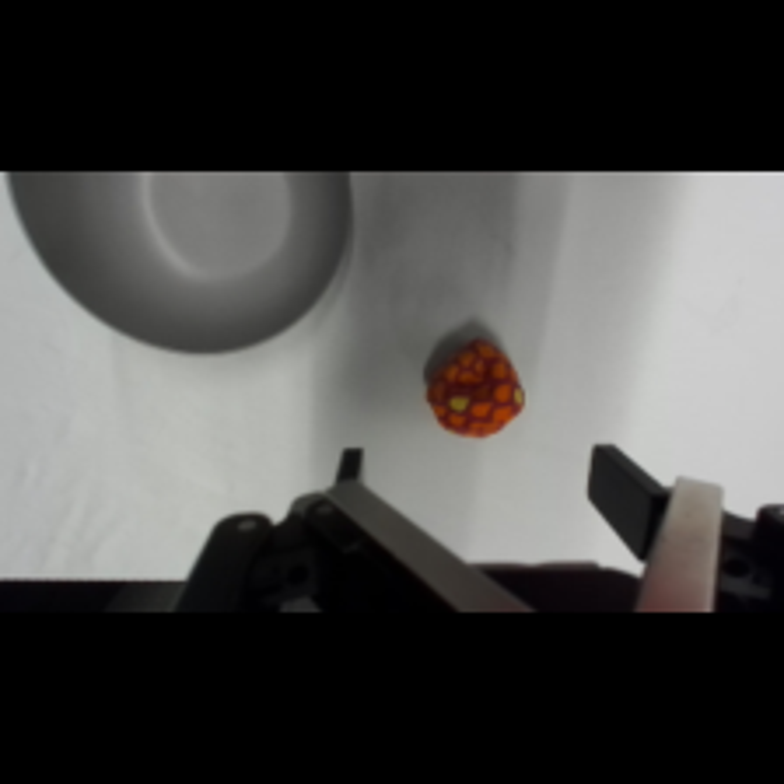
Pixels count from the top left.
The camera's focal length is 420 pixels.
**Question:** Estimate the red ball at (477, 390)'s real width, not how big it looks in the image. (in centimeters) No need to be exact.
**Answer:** 6 centimeters

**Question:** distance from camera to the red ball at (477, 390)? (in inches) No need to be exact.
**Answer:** 11 inches

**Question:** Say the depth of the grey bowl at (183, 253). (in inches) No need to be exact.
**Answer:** 11 inches

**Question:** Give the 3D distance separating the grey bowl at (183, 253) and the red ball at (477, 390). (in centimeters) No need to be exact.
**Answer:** 22 centimeters

